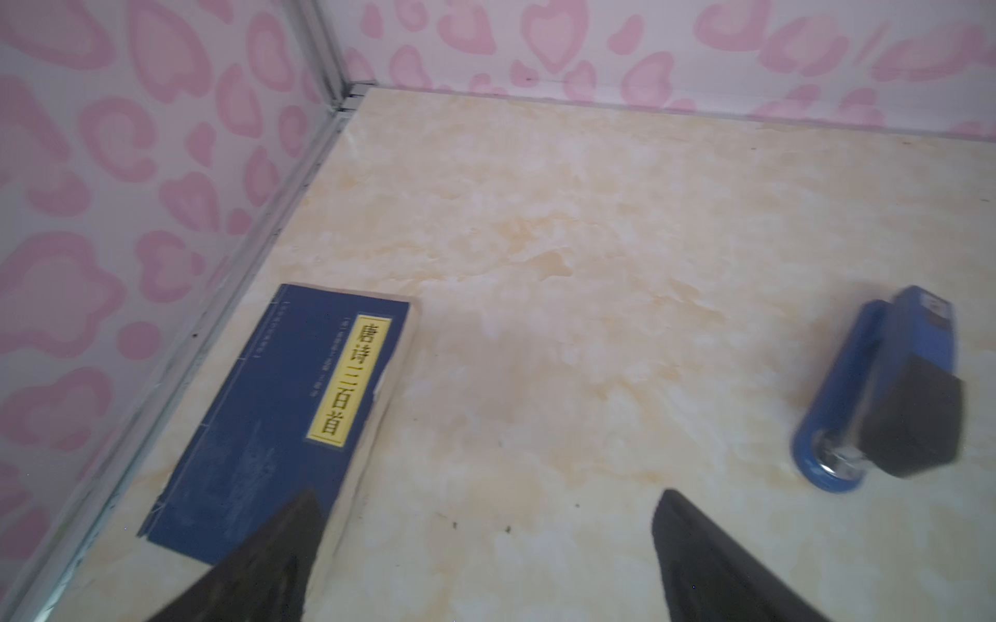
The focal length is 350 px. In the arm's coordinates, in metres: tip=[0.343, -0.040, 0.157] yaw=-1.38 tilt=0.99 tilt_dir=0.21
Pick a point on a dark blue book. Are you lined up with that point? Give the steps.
Dark blue book: pixel (258, 420)
Going straight down, the gripper lands at: (489, 521)
Offset right in the picture ≈ -0.163 m
Offset up in the picture ≈ 0.059 m
Picture right, in the arm's axes = (cos(yaw), sin(yaw)) = (cos(-1.38), sin(-1.38)) = (0.190, -0.982)
Picture up, in the arm's axes = (-sin(yaw), cos(yaw)) = (0.982, 0.190)
Move = offset right × picture right + offset up × picture up = -0.163 × (0.190, -0.982) + 0.059 × (0.982, 0.190) = (0.027, 0.171) m
New position = tip + move = (0.343, -0.040) + (0.027, 0.171) = (0.370, 0.131) m
Length of the move = √(0.027² + 0.171²) = 0.173 m
Lined up (within 0.02 m)? 0.173 ≥ 0.02, so no
